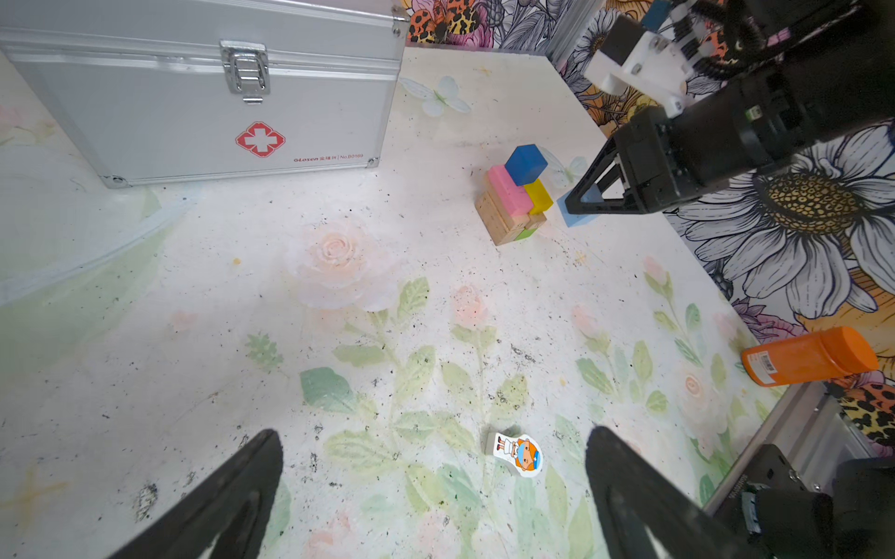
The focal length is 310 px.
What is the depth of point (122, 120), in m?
0.236
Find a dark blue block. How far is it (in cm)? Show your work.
Pixel: (526, 164)
Edge pixels: (515, 149), (535, 180)
Apparent size = sqrt((535 - 515)^2 + (180 - 149)^2) = 37 px
Actual size ≈ 4.0 cm
Distance = focal length * actual size / apparent size = 310 * 4.0 / 37 = 33.5 cm
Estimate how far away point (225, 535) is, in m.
0.078
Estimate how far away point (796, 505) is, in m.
0.310
